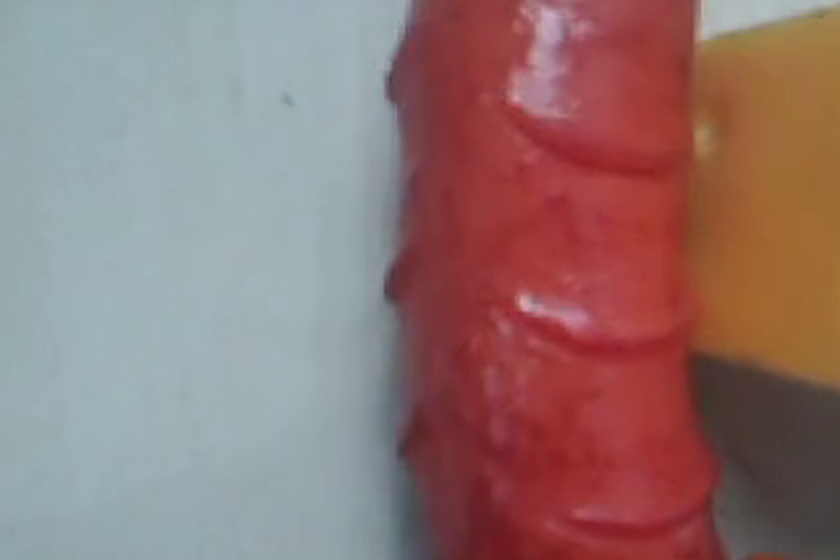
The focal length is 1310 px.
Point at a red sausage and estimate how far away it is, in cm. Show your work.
Position in the image: (542, 73)
Edges: (402, 315), (690, 300)
Size in pixels = √((690 − 402)² + (315 − 300)²) = 288 px
Actual size ≈ 2.5 cm
Depth = focal length × actual size ÷ size in pixels = 1310 × 2.5 ÷ 288 = 11.4 cm
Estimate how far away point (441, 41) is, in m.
0.111
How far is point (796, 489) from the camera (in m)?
0.138
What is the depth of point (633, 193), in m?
0.110
